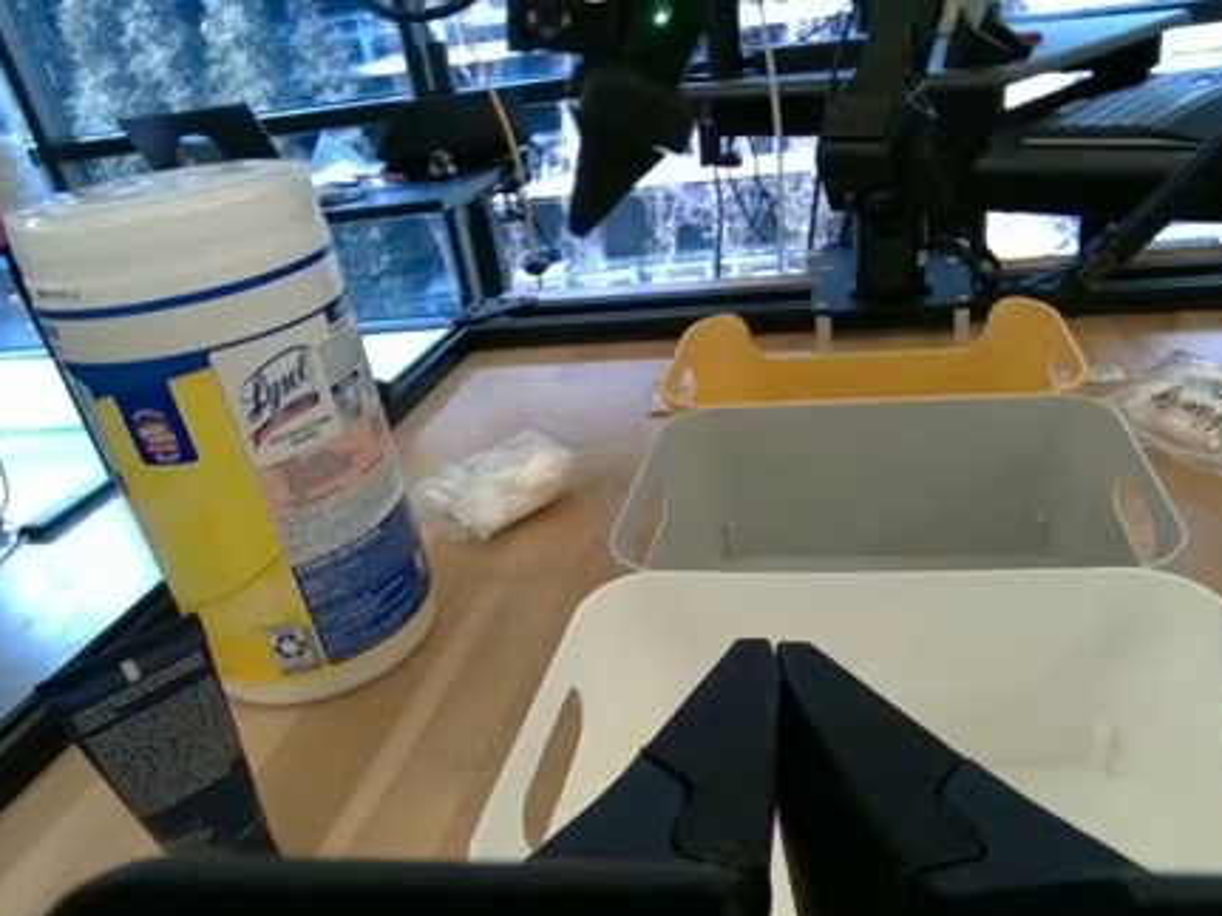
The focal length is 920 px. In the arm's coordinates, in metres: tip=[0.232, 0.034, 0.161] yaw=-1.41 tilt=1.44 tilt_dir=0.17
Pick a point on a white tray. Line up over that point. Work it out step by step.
White tray: at (1075, 670)
Spot straight below the gripper: below the image
Gap right in the image ~ 0.103 m
Gap up in the image ~ 0.145 m
Image right, in the arm's axes = (cos(yaw), sin(yaw)) = (cos(-1.41), sin(-1.41)) = (0.160, -0.987)
Image up, in the arm's axes = (-sin(yaw), cos(yaw)) = (0.987, 0.160)
Move = gap right * image right + gap up * image up = 0.103 * (0.160, -0.987) + 0.145 * (0.987, 0.160) = (0.160, -0.078) m
Target = tip + move = (0.232, 0.034) + (0.160, -0.078) = (0.392, -0.044) m
Distance to move = sqrt(0.160**2 + (-0.078)**2) = 0.178 m
Already lined up (within 0.02 m)? 0.178 >= 0.02, so no
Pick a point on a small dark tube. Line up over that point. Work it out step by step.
Small dark tube: at (137, 704)
Spot straight below the gripper: below the image
Gap right in the image ~ -0.185 m
Gap up in the image ~ 0.130 m
Image right, in the arm's axes = (cos(yaw), sin(yaw)) = (cos(-1.41), sin(-1.41)) = (0.160, -0.987)
Image up, in the arm's axes = (-sin(yaw), cos(yaw)) = (0.987, 0.160)
Move = gap right * image right + gap up * image up = -0.185 * (0.160, -0.987) + 0.130 * (0.987, 0.160) = (0.099, 0.203) m
Target = tip + move = (0.232, 0.034) + (0.099, 0.203) = (0.331, 0.237) m
Distance to move = sqrt(0.099**2 + 0.203**2) = 0.226 m
Already lined up (within 0.02 m)? 0.226 >= 0.02, so no
